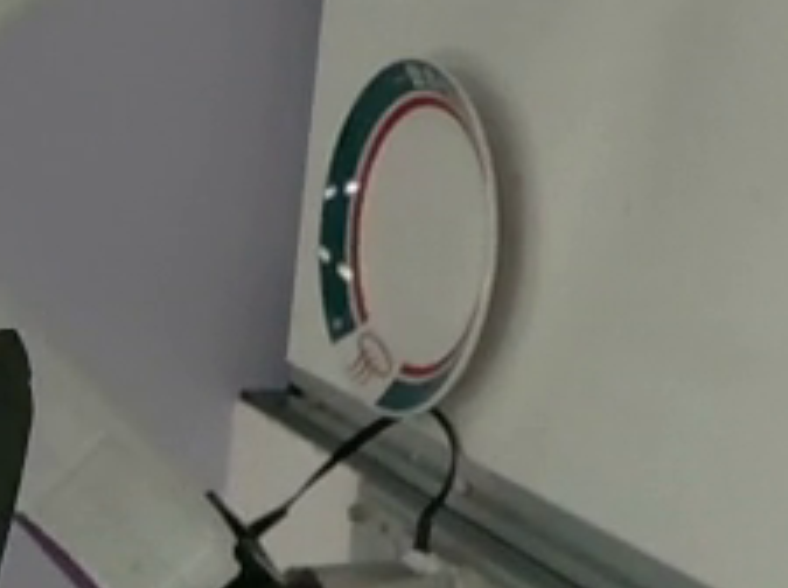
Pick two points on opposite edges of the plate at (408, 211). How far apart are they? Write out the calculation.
Actual size ≈ 19.9 cm
Edge pixels: (406, 61), (406, 414)
Apparent size = 414 - 61 = 353 px
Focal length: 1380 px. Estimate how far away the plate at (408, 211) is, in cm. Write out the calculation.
Distance from the camera = focal length · actual size / apparent size = 1380 · 19.9 / 353 = 77.8 cm
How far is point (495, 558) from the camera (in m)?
0.688
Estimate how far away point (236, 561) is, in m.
0.606
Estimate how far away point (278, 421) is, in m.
0.919
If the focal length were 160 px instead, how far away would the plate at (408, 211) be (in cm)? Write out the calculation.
Distance from the camera = focal length · actual size / apparent size = 160 · 19.9 / 353 = 9.0 cm
